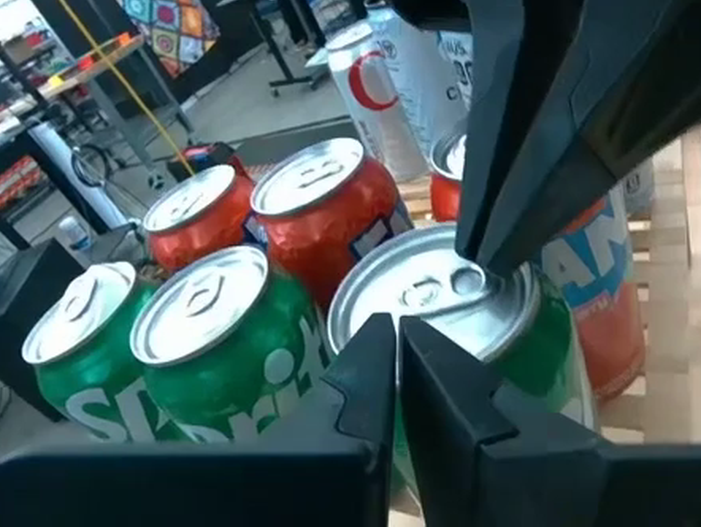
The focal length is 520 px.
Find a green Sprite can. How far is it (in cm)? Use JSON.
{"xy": [505, 318], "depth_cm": 11.4}
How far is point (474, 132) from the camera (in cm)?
12.3
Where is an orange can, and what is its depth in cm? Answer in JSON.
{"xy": [202, 219], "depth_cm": 24.4}
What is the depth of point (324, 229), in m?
0.202
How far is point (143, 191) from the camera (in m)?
3.626
